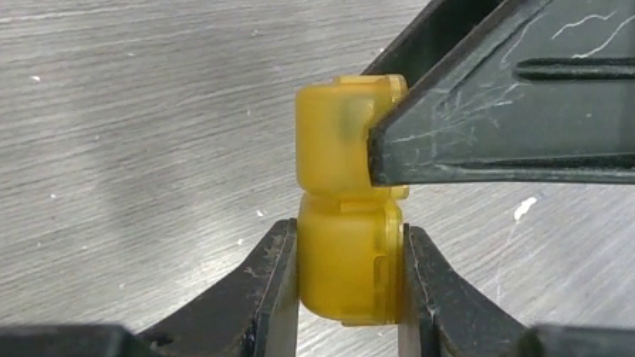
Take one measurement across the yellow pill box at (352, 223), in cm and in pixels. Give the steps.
Actual size ≈ 5.5 cm
Edges: (350, 77), (354, 325)
Apparent size = √((354 - 350)² + (325 - 77)²) = 248 px
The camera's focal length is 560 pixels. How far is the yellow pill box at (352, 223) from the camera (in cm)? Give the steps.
Distance = focal length · actual size / apparent size = 560 · 5.5 / 248 = 12.4 cm
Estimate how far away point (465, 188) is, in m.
0.393
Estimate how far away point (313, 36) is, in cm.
34.1
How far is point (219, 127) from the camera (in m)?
0.292
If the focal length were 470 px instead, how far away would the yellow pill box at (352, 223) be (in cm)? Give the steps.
Distance = focal length · actual size / apparent size = 470 · 5.5 / 248 = 10.4 cm
